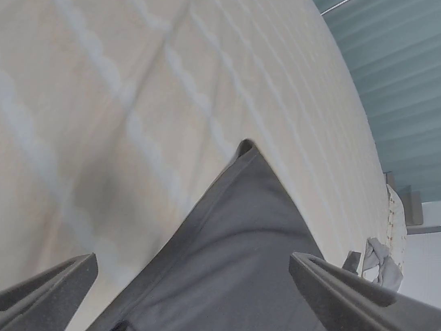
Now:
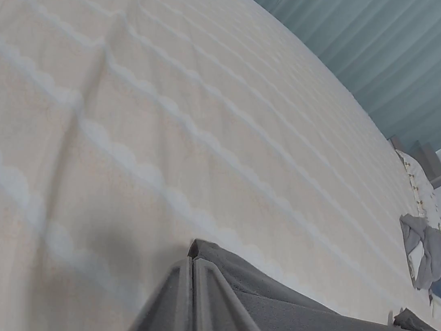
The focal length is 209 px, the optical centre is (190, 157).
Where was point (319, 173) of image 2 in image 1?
[316, 161]
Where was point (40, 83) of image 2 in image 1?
[137, 4]
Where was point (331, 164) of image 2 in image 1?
[327, 161]
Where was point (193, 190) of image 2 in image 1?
[228, 126]
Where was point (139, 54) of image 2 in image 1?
[211, 11]
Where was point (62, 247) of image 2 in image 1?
[135, 128]
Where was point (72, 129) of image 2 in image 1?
[158, 48]
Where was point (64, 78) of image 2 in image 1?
[156, 8]
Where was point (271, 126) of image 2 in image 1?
[292, 108]
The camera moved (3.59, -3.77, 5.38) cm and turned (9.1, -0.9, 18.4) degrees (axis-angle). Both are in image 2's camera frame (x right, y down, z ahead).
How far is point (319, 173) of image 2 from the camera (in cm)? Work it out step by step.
In image 1: (316, 161)
Lens distortion: too large to triangulate
Estimated depth ≈ 30.3 cm
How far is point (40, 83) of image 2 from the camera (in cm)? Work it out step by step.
In image 1: (137, 4)
Lens distortion: too large to triangulate
Estimated depth ≈ 15.2 cm
